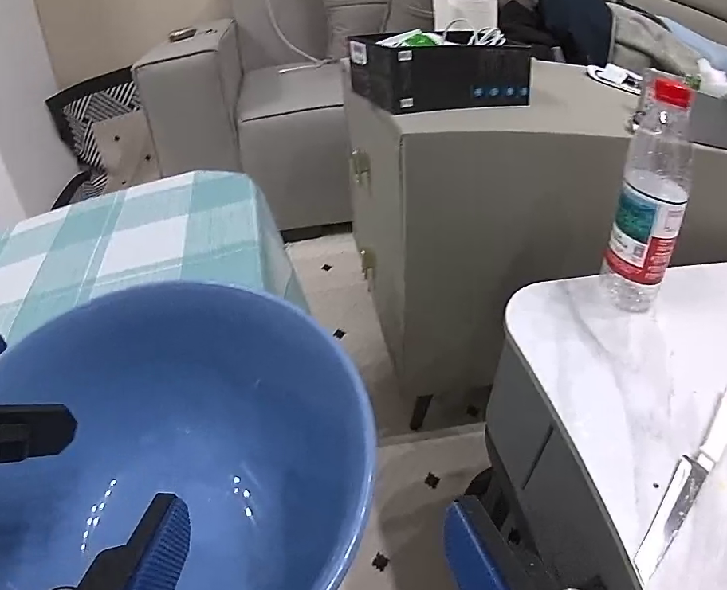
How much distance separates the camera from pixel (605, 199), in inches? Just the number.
19.8
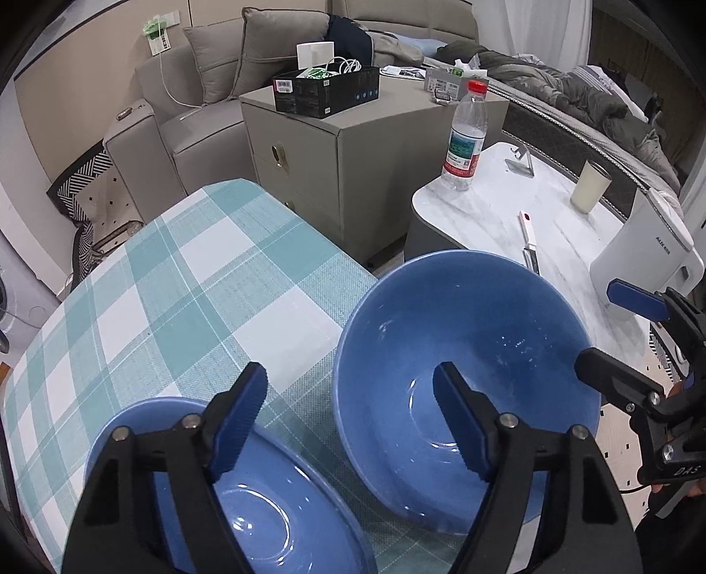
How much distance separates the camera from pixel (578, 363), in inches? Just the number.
4.9
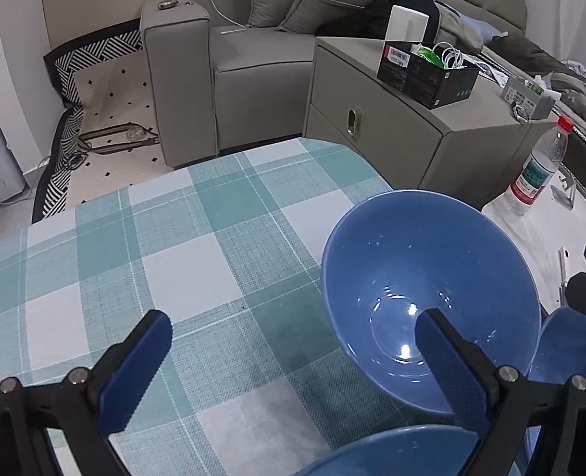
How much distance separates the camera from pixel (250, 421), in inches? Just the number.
7.3
